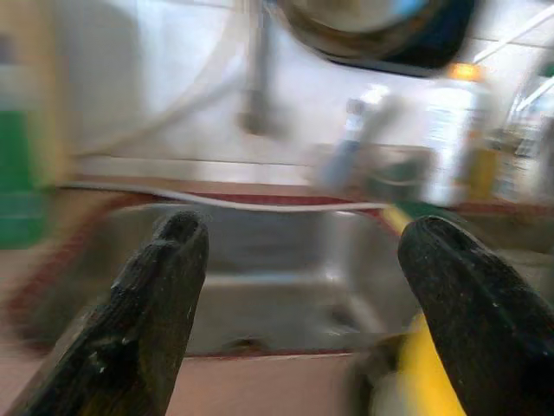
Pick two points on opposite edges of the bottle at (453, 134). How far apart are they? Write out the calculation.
Physical size ≈ 8.6 cm
Edges: (428, 129), (478, 139)
Apparent size = √((478 − 428)² + (139 − 129)²) = 51 px
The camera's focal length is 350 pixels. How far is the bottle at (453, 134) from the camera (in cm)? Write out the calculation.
Depth = focal length × physical size ÷ apparent size = 350 × 8.6 ÷ 51 = 59.0 cm
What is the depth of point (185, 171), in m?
0.606
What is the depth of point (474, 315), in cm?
7.0
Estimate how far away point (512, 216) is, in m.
0.641
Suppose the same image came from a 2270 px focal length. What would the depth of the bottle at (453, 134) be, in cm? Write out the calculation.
Depth = focal length × physical size ÷ apparent size = 2270 × 8.6 ÷ 51 = 382.8 cm
